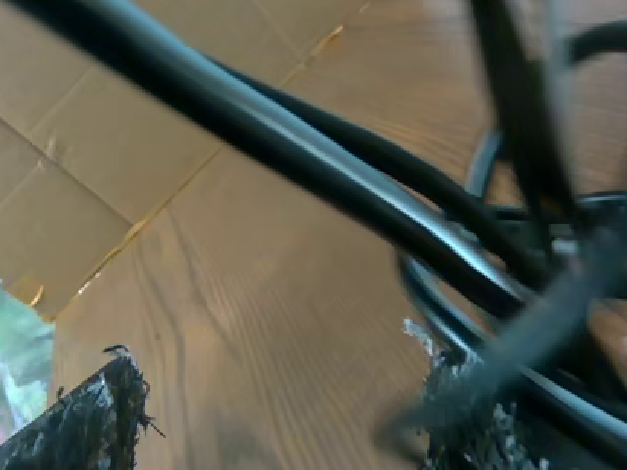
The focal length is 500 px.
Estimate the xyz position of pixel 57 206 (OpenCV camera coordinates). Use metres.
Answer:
(-0.397, -0.043, 0.732)

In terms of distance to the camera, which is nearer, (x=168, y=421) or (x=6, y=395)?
(x=168, y=421)

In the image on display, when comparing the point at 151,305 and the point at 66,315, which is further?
the point at 66,315

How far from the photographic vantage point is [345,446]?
31.1 centimetres

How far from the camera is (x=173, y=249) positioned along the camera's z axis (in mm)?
662

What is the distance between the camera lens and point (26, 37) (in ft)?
2.083

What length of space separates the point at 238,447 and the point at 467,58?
1.376 feet

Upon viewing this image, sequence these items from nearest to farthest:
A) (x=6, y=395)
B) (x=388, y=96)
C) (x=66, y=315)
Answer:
(x=388, y=96), (x=66, y=315), (x=6, y=395)

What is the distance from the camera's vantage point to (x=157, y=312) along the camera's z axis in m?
0.574

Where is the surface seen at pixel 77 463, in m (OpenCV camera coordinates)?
(-0.035, 0.034, 0.071)

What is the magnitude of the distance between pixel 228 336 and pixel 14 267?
1.593ft

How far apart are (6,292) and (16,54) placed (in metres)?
0.373

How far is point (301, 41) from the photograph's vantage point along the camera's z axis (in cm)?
78.4

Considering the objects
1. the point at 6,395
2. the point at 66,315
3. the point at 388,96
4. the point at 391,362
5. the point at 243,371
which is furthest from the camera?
the point at 6,395

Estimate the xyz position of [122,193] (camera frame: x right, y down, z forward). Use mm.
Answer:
(-304, -67, 764)

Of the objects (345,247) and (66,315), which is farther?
(66,315)

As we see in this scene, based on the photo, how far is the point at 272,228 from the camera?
21.00 inches

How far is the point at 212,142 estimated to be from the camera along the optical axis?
790 millimetres

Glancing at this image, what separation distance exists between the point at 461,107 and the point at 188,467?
1.264 ft

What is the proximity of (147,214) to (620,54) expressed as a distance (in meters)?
0.654

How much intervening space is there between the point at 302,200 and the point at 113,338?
0.988ft

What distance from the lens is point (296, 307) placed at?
0.423 metres

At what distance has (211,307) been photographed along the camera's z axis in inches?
19.94
